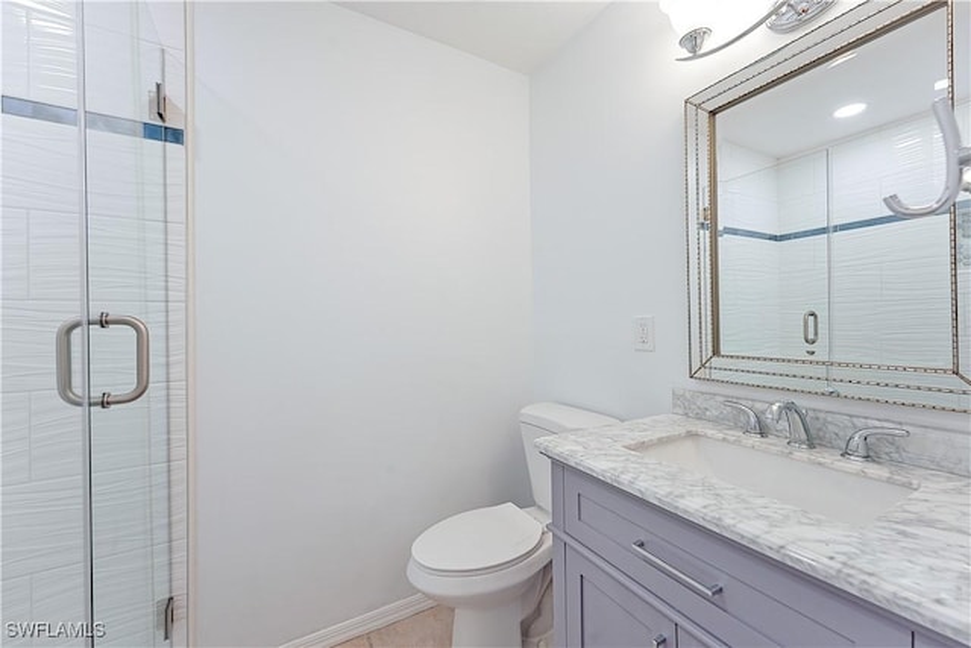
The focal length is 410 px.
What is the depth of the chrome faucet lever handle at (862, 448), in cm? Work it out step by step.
Endpoints: (840, 454), (909, 431)
Real span ≈ 14.9 cm
Apparent span = sqrt((909 - 840)^2 + (454 - 431)^2) = 73 px
Depth = focal length * real span / apparent span = 410 * 14.9 / 73 = 83.7 cm
